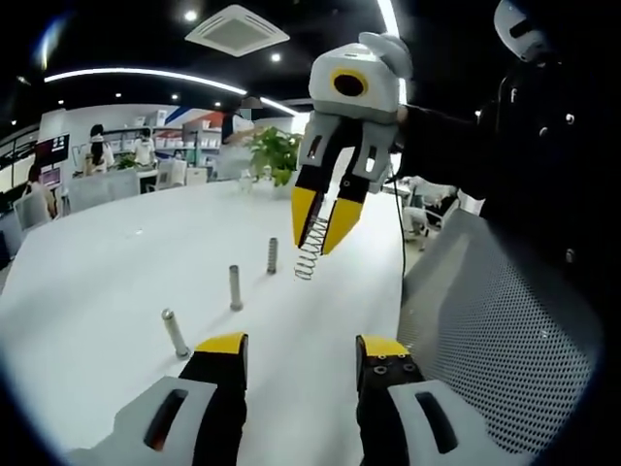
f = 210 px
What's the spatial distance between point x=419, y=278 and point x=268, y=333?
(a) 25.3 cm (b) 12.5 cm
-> a
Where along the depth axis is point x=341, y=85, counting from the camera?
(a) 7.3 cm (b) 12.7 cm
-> b
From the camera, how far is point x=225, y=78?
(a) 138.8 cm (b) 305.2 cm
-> b
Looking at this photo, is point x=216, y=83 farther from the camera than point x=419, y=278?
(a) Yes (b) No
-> a
